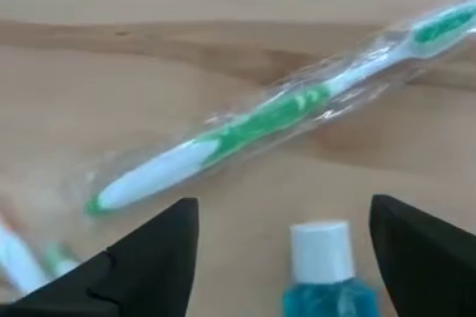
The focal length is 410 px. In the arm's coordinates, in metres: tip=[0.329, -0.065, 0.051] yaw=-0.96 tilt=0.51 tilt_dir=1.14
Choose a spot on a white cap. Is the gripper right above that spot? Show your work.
White cap: pixel (322, 254)
Where the gripper would land: (318, 204)
Offset right in the picture ~ 0.004 m
Offset up in the picture ~ -0.017 m
Picture right, in the arm's axes = (cos(yaw), sin(yaw)) = (cos(-0.96), sin(-0.96)) = (0.574, -0.819)
Picture up, in the arm's axes = (-sin(yaw), cos(yaw)) = (0.819, 0.574)
Move = offset right * picture right + offset up * picture up = 0.004 * (0.574, -0.819) + (-0.017) * (0.819, 0.574) = (-0.012, -0.013) m
New position = tip + move = (0.329, -0.065) + (-0.012, -0.013) = (0.317, -0.078) m
Length of the move = sqrt((-0.012)**2 + (-0.013)**2) = 0.018 m
Lined up (within 0.02 m)? 0.018 < 0.02, so yes
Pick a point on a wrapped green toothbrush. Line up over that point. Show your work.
Wrapped green toothbrush: pixel (287, 115)
Where the gripper would land: (318, 204)
Offset right in the picture ~ -0.011 m
Offset up in the picture ~ 0.037 m
Picture right, in the arm's axes = (cos(yaw), sin(yaw)) = (cos(-0.96), sin(-0.96)) = (0.574, -0.819)
Picture up, in the arm's axes = (-sin(yaw), cos(yaw)) = (0.819, 0.574)
Move = offset right * picture right + offset up * picture up = -0.011 * (0.574, -0.819) + 0.037 * (0.819, 0.574) = (0.024, 0.030) m
New position = tip + move = (0.329, -0.065) + (0.024, 0.030) = (0.353, -0.035) m
Length of the move = sqrt(0.024**2 + 0.030**2) = 0.038 m
Lined up before the move (within 0.02 m)? 0.038 >= 0.02, so no
